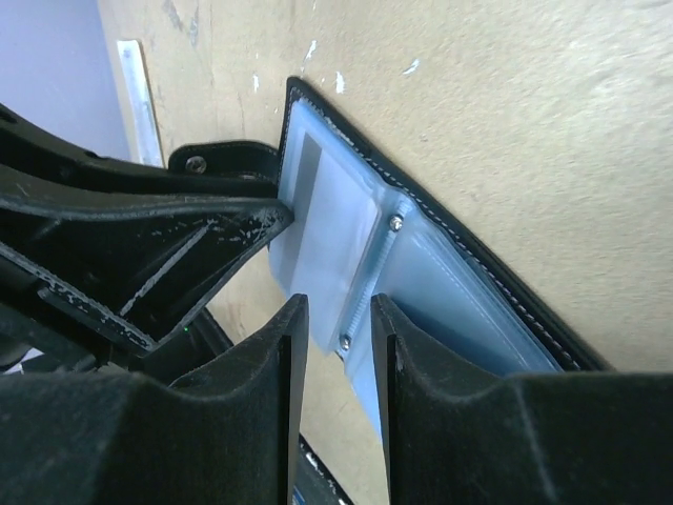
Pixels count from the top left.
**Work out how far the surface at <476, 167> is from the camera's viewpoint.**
11.2 cm.

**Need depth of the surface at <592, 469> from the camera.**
3.0 cm.

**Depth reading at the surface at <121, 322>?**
16.1 cm.

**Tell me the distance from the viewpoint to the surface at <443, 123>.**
11.7 cm.

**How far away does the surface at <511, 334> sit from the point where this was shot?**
10.9 cm.

